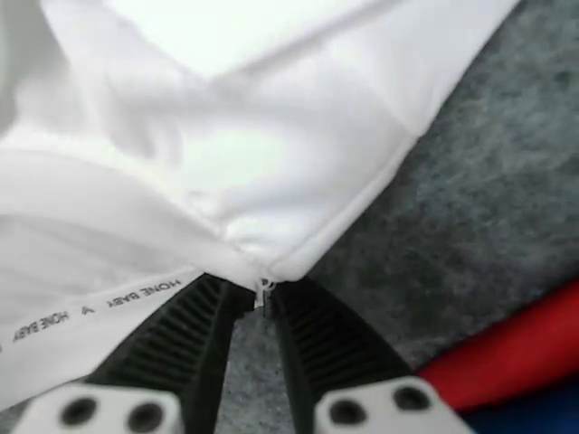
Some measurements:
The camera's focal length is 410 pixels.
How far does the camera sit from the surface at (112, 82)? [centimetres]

around 9.4 cm

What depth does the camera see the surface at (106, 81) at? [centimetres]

around 9.4 cm

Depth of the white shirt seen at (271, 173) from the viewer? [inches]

around 3.8 in

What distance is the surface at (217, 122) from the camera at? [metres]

around 0.095 m

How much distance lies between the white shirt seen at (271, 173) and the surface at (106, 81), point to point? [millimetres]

around 43 mm

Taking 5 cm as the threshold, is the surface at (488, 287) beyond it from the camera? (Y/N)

Y

